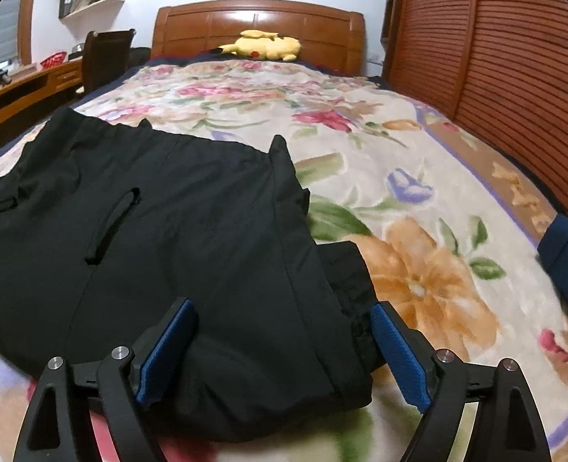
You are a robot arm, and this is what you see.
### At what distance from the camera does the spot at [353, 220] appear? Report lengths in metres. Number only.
0.226

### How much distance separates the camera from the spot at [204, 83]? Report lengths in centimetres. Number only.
82.8

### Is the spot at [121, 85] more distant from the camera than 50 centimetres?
Yes

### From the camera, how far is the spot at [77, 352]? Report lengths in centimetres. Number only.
9.9

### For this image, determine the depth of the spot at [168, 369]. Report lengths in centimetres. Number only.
7.9

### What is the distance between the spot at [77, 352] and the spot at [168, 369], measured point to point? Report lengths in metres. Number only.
0.081

